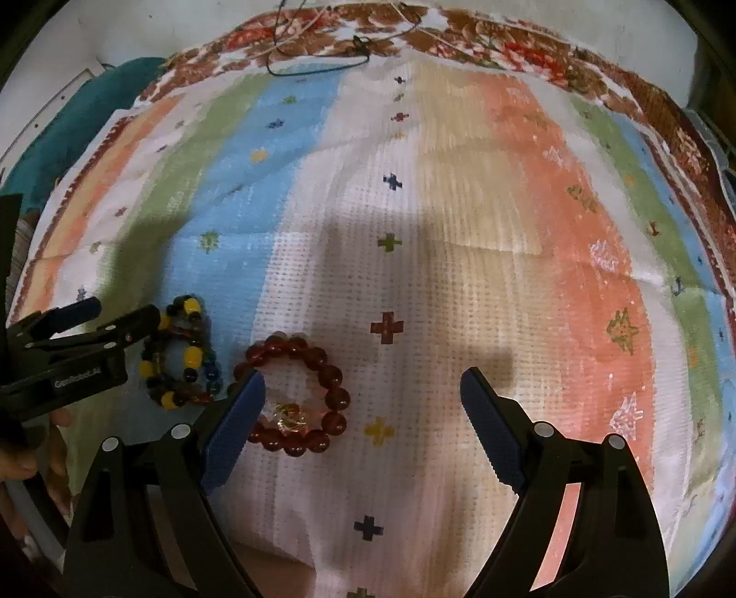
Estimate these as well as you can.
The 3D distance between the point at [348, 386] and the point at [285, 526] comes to 4 inches.
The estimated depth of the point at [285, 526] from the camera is 5 inches.
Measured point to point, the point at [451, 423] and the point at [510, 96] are 17 inches apart.
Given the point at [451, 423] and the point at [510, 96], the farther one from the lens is the point at [510, 96].
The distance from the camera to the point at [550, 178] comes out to 8 inches.
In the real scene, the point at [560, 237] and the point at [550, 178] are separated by 3 inches, point to point.
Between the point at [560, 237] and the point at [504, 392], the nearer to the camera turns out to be the point at [504, 392].
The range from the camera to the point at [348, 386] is 6 inches.
